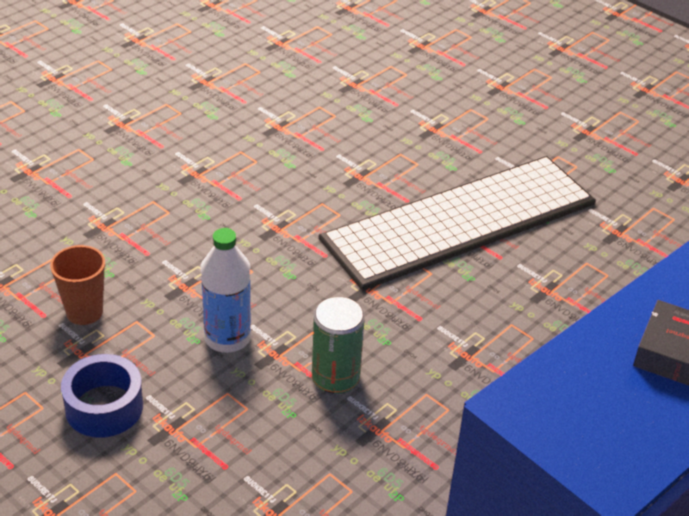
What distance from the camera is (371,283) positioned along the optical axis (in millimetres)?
1749

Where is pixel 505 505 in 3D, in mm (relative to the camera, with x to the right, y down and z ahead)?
(156, 239, 1163)

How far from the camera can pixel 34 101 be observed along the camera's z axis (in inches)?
81.47

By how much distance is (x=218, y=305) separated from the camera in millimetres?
1591

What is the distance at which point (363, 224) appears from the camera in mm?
1837

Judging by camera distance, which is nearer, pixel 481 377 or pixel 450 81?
pixel 481 377

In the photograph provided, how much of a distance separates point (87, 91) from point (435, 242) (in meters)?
0.702

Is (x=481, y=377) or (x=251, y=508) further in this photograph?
(x=481, y=377)

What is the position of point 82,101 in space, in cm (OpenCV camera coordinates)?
(-45.2, -27.1, 207.5)

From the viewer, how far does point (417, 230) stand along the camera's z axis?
1.837 metres

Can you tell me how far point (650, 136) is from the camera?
2070 millimetres

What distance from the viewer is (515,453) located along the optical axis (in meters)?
1.113

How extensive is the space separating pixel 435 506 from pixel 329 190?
0.625m

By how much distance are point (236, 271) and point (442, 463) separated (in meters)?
0.362

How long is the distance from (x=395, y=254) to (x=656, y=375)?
659 mm

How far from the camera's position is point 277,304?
1723 millimetres

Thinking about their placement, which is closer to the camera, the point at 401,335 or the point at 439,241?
the point at 401,335
